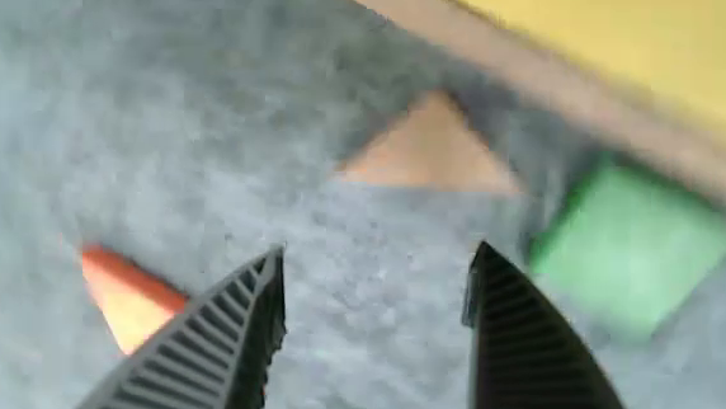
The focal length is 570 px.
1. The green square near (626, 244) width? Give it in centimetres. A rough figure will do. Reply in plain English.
The true width of the green square near (626, 244) is 4 centimetres.
